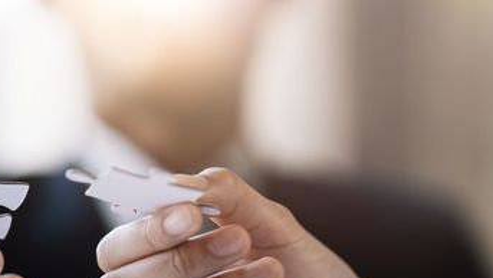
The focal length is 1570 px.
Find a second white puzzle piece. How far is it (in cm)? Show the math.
Pixel: (135, 190)
Opposite edges: (68, 179), (212, 212)
Apparent span = √((212 − 68)² + (212 − 179)²) = 148 px
True span ≈ 5.8 cm
Distance from the camera = focal length × true span ÷ apparent span = 1570 × 5.8 ÷ 148 = 61.5 cm
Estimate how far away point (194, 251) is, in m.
0.661
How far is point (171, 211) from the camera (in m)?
0.639
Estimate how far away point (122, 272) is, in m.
0.674
